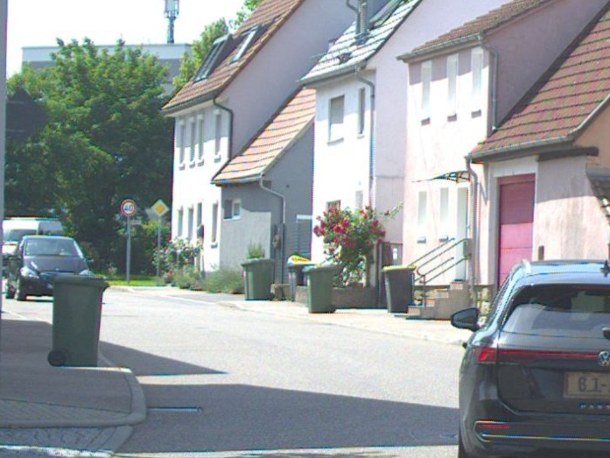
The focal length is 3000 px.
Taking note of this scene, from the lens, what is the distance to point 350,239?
3028 inches

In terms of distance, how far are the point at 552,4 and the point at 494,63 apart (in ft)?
5.73

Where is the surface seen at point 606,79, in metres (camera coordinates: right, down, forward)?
(5.90, -2.91, 58.48)

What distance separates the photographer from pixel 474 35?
6659 cm

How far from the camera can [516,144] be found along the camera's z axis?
6070 centimetres

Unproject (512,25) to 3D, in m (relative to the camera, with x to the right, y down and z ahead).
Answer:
(4.33, -4.20, 62.48)

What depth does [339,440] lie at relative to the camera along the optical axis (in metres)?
23.8

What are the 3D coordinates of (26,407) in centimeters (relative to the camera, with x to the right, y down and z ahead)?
(-231, 147, 2495)

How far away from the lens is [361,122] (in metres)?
76.9

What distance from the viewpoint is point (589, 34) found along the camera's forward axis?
62056mm

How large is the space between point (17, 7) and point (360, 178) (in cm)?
5059

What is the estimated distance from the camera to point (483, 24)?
237 feet

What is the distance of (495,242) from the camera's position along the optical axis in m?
62.5

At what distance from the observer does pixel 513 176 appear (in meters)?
61.9
